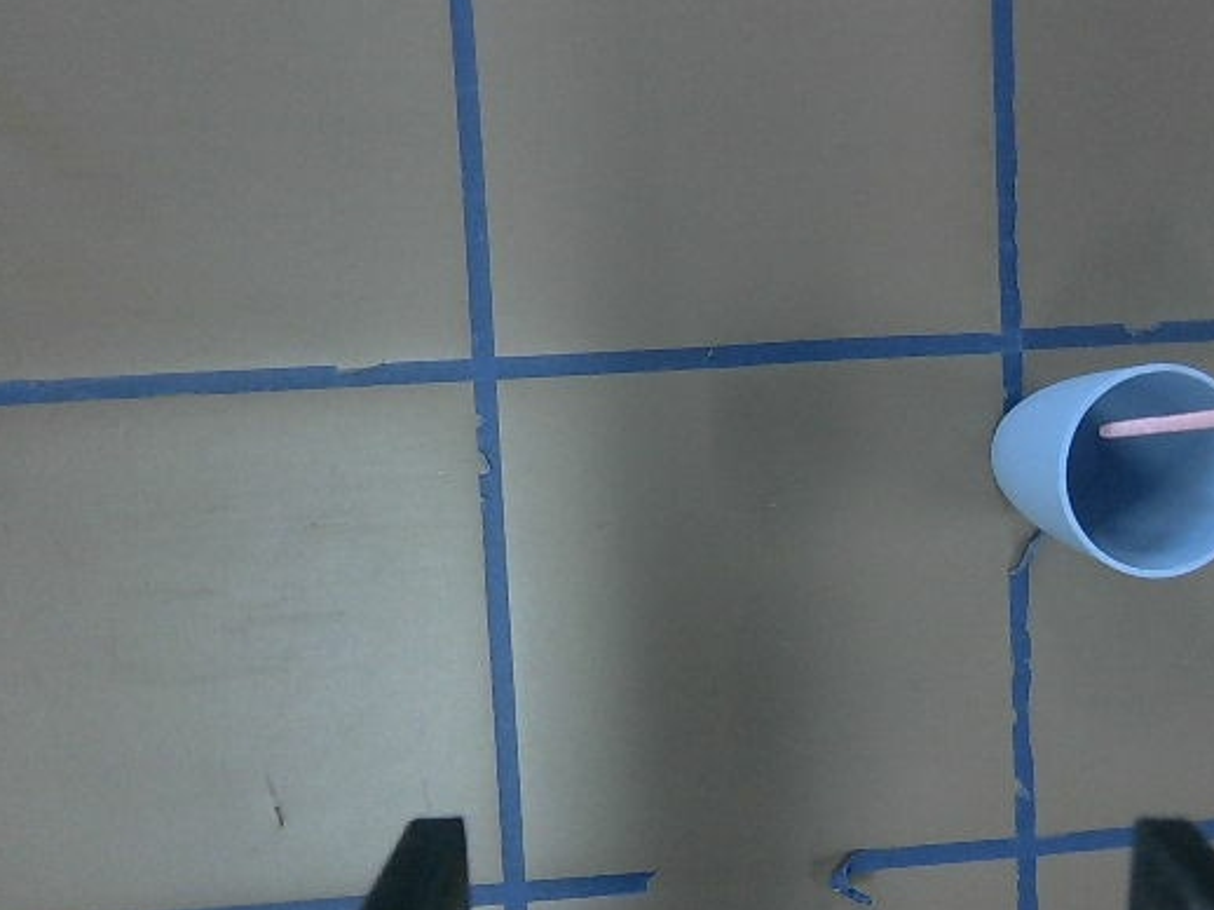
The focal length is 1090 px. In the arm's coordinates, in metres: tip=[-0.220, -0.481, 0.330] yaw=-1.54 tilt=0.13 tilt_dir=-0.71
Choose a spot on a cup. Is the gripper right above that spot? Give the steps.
Cup: pixel (1151, 507)
Going straight down, the gripper lands at: (675, 571)
Error right in the image ≈ 0.196 m
Error up in the image ≈ 0.027 m
Image right, in the arm's axes = (cos(yaw), sin(yaw)) = (cos(-1.54), sin(-1.54)) = (0.031, -1.000)
Image up, in the arm's axes = (-sin(yaw), cos(yaw)) = (1.000, 0.031)
Move = error right × image right + error up × image up = 0.196 × (0.031, -1.000) + 0.027 × (1.000, 0.031) = (0.033, -0.195) m
Goal = tip + move = (-0.220, -0.481) + (0.033, -0.195) = (-0.187, -0.676) m
Distance to move = √(0.033² + (-0.195)²) = 0.198 m
Lined up (within 0.02 m)? 0.198 ≥ 0.02, so no
